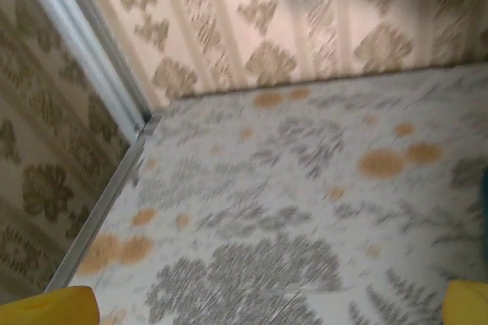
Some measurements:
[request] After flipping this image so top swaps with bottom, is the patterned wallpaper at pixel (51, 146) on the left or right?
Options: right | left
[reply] left
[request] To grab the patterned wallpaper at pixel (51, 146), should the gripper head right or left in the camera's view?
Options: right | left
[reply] left
